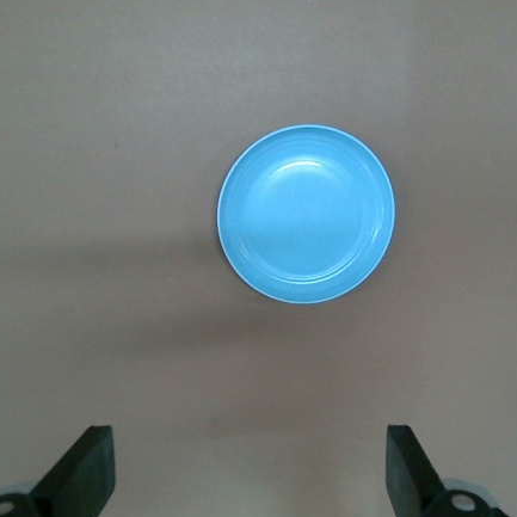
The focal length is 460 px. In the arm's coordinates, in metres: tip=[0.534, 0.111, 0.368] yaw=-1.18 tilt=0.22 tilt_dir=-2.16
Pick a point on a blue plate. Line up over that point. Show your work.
Blue plate: at (307, 196)
Where the gripper would land: (229, 231)
Gap right in the picture ≈ 0.089 m
Gap up in the picture ≈ 0.033 m
Picture right, in the arm's axes = (cos(yaw), sin(yaw)) = (cos(-1.18), sin(-1.18)) = (0.381, -0.925)
Picture up, in the arm's axes = (-sin(yaw), cos(yaw)) = (0.925, 0.381)
Move = gap right × picture right + gap up × picture up = 0.089 × (0.381, -0.925) + 0.033 × (0.925, 0.381) = (0.064, -0.070) m
Target = tip + move = (0.534, 0.111) + (0.064, -0.070) = (0.598, 0.041) m
Length of the move = √(0.064² + (-0.070)²) = 0.095 m
Lined up before the move (within 0.02 m)? 0.095 ≥ 0.02, so no
